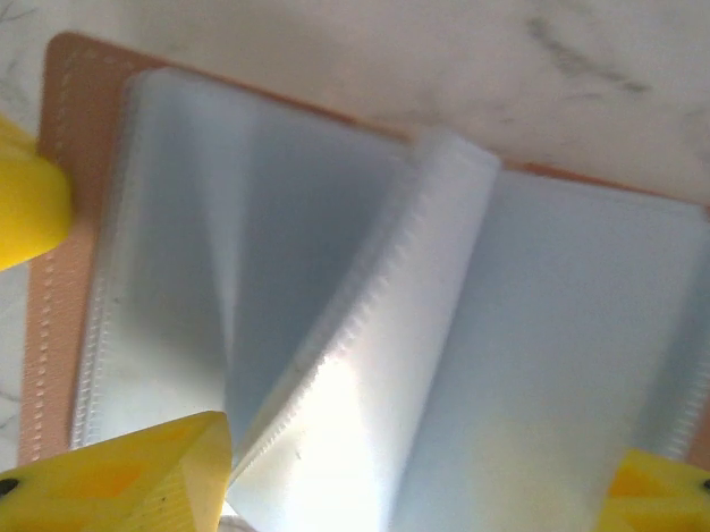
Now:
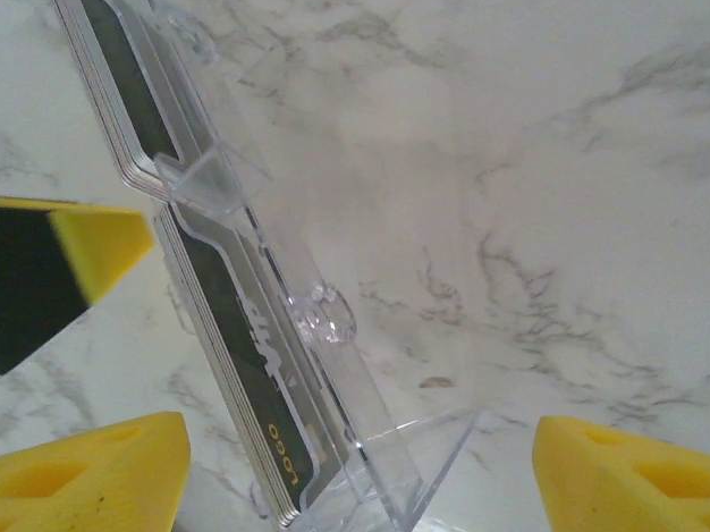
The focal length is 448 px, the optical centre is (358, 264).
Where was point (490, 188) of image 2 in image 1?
out of view
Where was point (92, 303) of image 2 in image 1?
moved
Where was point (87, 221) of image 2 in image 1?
moved
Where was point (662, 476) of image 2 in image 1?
on the gripper
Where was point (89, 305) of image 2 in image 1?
moved
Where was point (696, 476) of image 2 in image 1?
on the gripper
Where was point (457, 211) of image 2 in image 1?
out of view
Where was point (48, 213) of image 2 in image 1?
moved
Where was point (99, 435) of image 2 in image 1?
on the gripper
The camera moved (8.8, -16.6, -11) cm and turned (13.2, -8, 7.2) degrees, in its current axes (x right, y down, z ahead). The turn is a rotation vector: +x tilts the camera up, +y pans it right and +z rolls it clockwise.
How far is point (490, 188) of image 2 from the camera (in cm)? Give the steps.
Same point in image 1: out of view, so can't triangulate
Depth ≈ 18.0 cm
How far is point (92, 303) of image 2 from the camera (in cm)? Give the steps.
Same point in image 1: it moved, so can't triangulate
Depth ≈ 15.8 cm
